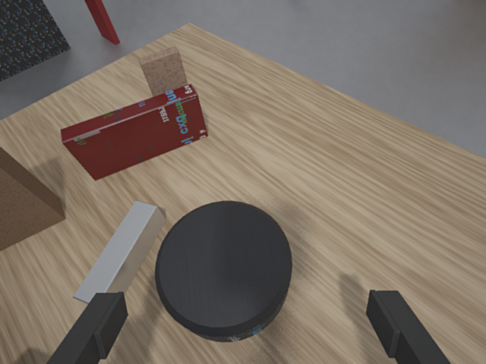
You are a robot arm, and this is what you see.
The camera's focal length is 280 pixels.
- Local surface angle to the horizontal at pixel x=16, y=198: 90 degrees
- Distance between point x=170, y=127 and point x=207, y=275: 142 millimetres
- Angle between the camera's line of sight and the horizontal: 54 degrees
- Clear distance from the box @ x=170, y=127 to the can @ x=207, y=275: 92 millimetres
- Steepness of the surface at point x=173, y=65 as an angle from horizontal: 90 degrees
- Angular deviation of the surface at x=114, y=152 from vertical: 0 degrees
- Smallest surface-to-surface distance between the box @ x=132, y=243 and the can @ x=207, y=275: 22 millimetres
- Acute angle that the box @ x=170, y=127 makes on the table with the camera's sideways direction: 26 degrees
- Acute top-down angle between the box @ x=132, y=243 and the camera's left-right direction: 71 degrees
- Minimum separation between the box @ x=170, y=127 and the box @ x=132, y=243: 58 millimetres
